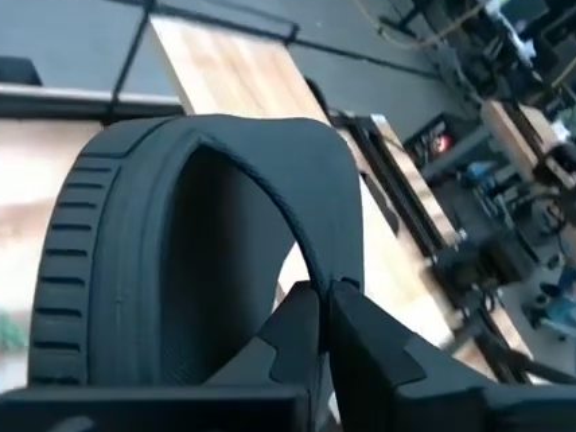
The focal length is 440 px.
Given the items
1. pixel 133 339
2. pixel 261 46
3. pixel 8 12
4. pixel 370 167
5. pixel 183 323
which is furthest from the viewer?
pixel 8 12

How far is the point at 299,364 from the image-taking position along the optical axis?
6.4 centimetres

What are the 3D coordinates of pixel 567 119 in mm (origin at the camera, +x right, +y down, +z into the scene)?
(1610, -558, 2516)

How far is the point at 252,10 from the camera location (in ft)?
9.792

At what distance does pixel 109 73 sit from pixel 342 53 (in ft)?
7.200

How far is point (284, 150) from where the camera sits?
0.382 ft

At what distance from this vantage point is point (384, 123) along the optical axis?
3.371 ft

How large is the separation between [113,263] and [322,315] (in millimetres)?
43

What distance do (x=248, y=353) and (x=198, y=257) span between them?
0.066 metres

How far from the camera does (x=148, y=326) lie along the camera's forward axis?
0.081 m

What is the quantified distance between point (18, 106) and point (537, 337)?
3384 millimetres

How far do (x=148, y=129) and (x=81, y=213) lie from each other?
0.026 m

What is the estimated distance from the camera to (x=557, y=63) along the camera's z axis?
4.025 meters

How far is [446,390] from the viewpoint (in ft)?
0.184

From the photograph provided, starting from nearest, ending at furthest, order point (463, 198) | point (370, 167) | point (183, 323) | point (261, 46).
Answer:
point (183, 323), point (261, 46), point (370, 167), point (463, 198)

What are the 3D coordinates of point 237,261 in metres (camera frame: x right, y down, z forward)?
(-0.017, 0.015, 0.145)

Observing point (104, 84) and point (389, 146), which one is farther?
point (104, 84)

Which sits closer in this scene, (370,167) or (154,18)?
(154,18)

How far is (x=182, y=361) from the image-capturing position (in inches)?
4.80

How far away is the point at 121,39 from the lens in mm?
2038

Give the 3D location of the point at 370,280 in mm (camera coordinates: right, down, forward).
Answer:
(79, 62, 417)

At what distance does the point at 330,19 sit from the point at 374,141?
10.596ft

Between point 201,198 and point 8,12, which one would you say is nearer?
point 201,198
